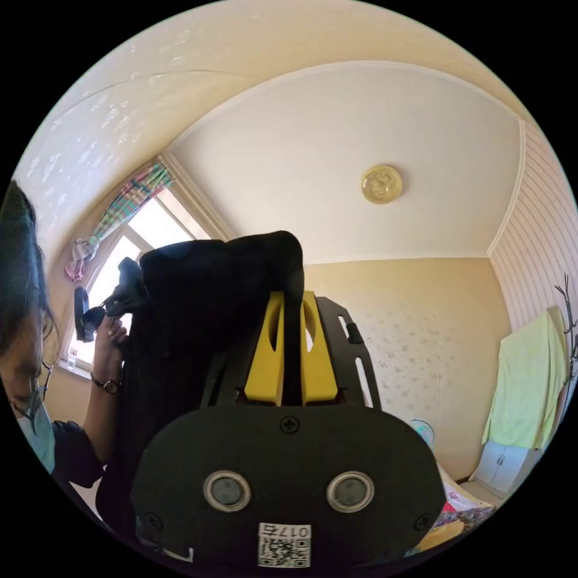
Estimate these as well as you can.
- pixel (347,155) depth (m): 1.05
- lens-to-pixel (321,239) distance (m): 2.01
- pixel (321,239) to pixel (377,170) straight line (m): 1.05
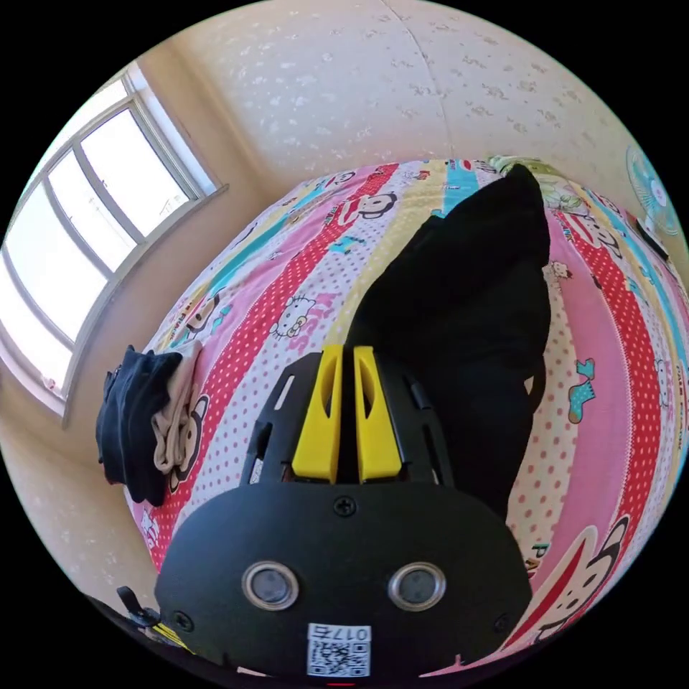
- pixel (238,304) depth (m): 0.39
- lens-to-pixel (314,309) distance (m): 0.29
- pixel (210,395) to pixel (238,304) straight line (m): 0.20
